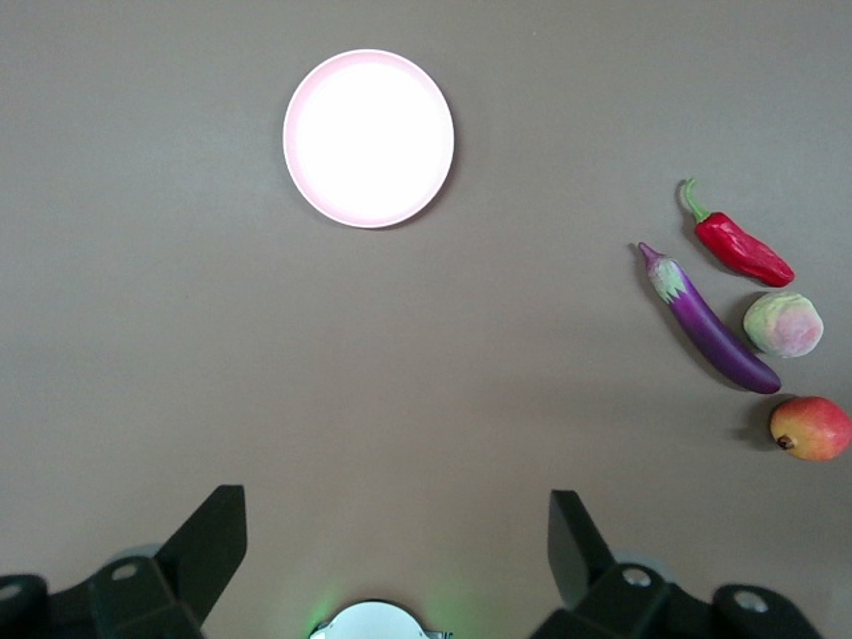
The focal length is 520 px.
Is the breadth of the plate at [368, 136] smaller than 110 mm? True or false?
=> false
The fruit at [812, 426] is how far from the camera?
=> Maybe 601 mm.
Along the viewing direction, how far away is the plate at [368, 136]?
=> About 611 mm from the camera.
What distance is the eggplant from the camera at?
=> 608 mm.
